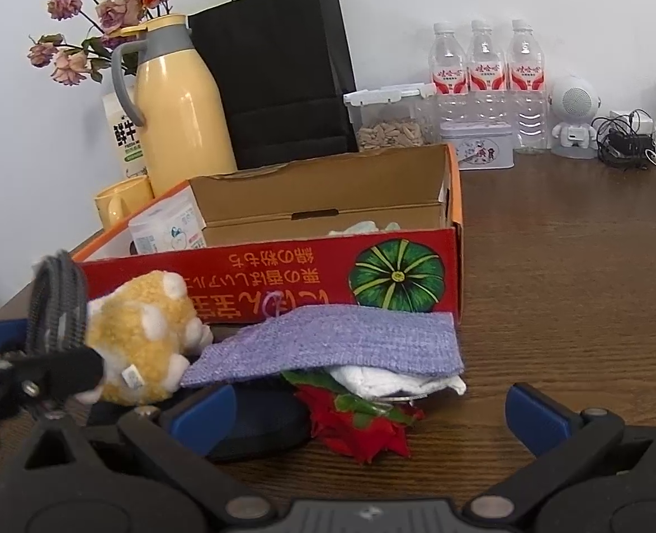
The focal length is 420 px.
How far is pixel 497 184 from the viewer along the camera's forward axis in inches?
19.64

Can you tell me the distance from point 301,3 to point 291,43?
0.07 m

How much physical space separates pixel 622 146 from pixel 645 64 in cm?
18.1

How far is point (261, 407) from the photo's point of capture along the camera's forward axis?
0.20m

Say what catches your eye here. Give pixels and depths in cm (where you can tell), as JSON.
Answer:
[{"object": "box", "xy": [271, 275], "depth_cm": 27.2}, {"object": "white cloth", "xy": [400, 381], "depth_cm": 16.4}, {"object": "purple knitted cloth", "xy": [349, 342], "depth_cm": 18.8}, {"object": "red fabric flower", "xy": [366, 437], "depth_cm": 16.9}, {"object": "cable", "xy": [56, 303]}, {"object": "plush", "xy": [148, 331], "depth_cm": 19.7}]

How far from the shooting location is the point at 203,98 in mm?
554

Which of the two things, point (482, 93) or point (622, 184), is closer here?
point (622, 184)

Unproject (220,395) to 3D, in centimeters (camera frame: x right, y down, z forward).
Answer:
(-3.4, 3.9, 12.2)

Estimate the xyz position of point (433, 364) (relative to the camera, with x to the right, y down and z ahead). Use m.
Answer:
(0.044, 0.042, 0.169)

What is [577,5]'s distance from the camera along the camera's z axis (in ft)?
1.63

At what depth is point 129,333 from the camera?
192 mm

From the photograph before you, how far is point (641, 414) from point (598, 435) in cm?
14.4

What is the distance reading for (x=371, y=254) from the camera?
24.6cm

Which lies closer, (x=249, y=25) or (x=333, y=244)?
(x=333, y=244)

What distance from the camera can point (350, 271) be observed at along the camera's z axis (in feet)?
0.84

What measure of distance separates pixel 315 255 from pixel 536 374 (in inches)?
5.88

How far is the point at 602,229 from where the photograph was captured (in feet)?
1.11

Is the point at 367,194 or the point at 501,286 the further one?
the point at 367,194
